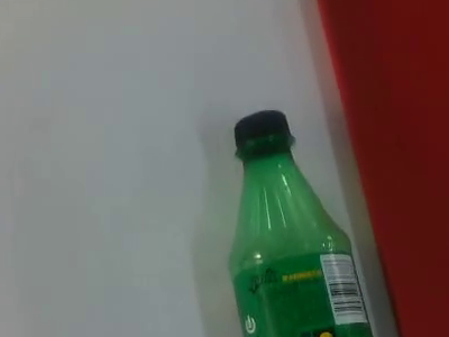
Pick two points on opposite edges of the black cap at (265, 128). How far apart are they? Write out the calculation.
True size ≈ 2.7 cm
Edge pixels: (235, 132), (287, 126)
Size in pixels = √((287 − 235)² + (132 − 126)²) = 52 px
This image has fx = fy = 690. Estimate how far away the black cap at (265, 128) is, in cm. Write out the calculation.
Depth = focal length × true size ÷ size in pixels = 690 × 2.7 ÷ 52 = 35.8 cm
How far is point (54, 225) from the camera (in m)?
0.379
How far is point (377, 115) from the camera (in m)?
0.408
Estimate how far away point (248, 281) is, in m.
0.331
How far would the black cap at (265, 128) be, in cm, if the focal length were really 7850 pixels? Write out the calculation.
Depth = focal length × true size ÷ size in pixels = 7850 × 2.7 ÷ 52 = 407.6 cm
